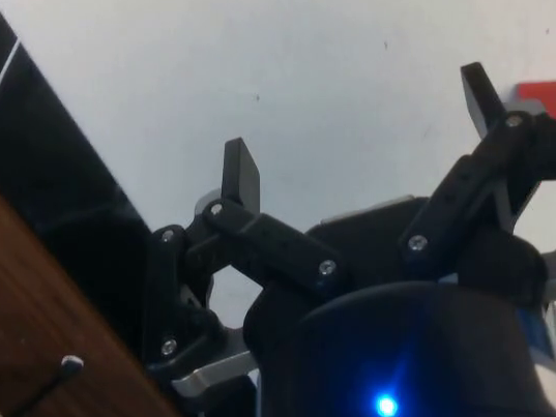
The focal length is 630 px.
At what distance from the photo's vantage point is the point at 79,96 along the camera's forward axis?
0.56 m

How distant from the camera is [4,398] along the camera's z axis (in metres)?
1.11

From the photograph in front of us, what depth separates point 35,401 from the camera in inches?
40.87

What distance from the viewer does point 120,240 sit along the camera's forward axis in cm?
177.5

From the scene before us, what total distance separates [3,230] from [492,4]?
2.095 ft

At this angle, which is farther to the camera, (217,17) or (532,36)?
(217,17)

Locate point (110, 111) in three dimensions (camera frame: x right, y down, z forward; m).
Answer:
(-0.149, -0.087, 0.561)

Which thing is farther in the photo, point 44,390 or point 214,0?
point 44,390

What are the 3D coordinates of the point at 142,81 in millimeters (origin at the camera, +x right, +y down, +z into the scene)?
(-114, -107, 530)

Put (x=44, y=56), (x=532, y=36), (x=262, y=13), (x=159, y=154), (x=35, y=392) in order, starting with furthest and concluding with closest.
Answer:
(x=35, y=392) > (x=159, y=154) > (x=44, y=56) > (x=262, y=13) > (x=532, y=36)

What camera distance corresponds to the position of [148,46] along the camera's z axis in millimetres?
504

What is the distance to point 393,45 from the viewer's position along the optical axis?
45.6 centimetres

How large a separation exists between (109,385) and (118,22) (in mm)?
677

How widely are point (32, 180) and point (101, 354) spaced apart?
2.782 feet

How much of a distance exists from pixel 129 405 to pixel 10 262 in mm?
341

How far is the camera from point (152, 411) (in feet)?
3.40

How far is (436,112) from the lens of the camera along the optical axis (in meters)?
0.49

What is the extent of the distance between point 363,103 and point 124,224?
134.6 cm

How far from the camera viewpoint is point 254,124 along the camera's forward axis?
1.756ft

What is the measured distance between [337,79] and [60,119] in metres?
1.14

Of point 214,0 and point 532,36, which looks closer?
point 532,36

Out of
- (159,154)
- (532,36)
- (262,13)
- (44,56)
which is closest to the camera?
(532,36)

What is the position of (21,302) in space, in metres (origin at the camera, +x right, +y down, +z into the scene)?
(-0.358, 0.132, 0.887)
